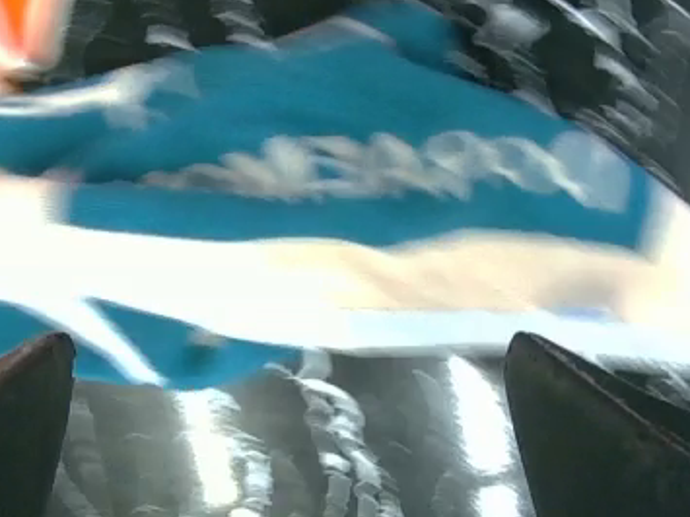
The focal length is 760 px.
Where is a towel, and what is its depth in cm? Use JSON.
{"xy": [212, 214], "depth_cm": 29.9}
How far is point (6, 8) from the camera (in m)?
0.355
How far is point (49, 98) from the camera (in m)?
0.338
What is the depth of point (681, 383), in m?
0.340
